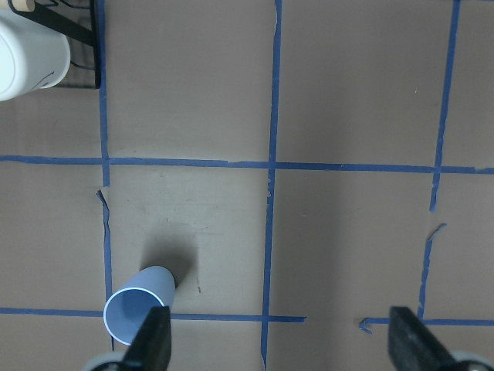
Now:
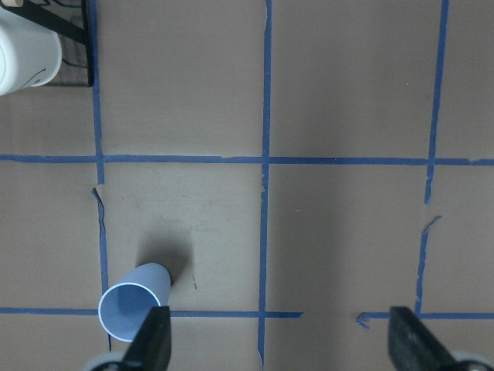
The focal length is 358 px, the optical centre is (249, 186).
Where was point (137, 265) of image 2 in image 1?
[141, 268]
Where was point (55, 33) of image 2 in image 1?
[63, 36]
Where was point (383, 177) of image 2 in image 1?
[389, 184]
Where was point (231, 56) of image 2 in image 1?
[239, 60]
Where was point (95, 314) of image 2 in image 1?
[99, 316]
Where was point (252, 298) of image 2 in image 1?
[255, 302]
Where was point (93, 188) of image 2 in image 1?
[98, 191]
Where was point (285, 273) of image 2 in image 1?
[290, 278]
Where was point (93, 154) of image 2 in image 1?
[99, 156]
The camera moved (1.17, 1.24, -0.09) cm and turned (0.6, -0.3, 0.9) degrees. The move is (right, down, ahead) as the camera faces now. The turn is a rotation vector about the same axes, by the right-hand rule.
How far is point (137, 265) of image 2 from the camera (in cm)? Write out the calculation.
In image 1: (141, 268)
Lens distortion: small
With the camera's turn undone = (141, 268) rotated by (-0.6, 0.3, -0.9) degrees = (144, 273)
Parallax in y = 273 - 265 = 8 px, too small to triangulate
Depth by eye ≈ 54.5 cm
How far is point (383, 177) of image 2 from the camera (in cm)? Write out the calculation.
In image 1: (389, 184)
Lens distortion: small
With the camera's turn undone = (389, 184) rotated by (-0.6, 0.3, -0.9) degrees = (391, 186)
Parallax in y = 186 - 177 = 9 px, too small to triangulate
Depth by eye ≈ 52.5 cm
